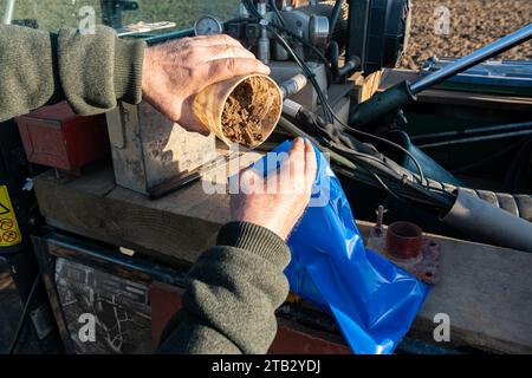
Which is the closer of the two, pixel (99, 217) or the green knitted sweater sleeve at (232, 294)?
green knitted sweater sleeve at (232, 294)
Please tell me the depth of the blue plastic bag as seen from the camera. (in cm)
95.2
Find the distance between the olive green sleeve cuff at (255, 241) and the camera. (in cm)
84.6
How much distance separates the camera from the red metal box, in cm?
109.7
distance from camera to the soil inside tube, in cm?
101.7
